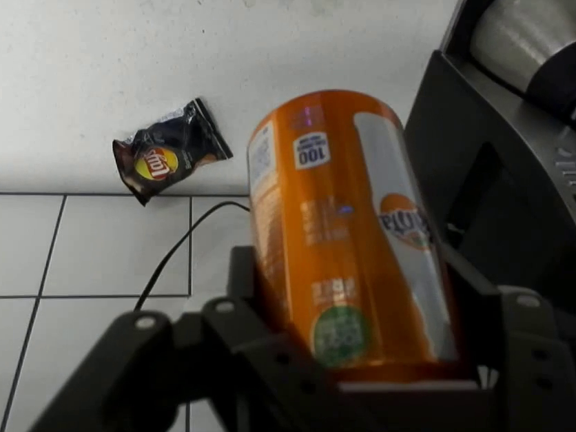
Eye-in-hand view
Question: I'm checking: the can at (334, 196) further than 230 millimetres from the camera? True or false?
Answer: False.

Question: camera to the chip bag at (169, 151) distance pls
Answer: Around 712 millimetres.

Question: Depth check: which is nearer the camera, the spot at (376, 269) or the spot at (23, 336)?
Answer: The spot at (376, 269).

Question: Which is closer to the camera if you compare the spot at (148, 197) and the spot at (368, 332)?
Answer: The spot at (368, 332).

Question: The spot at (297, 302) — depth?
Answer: Around 129 millimetres.

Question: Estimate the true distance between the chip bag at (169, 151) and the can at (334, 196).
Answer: Around 606 millimetres.

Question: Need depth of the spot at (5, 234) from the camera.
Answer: Around 718 millimetres.

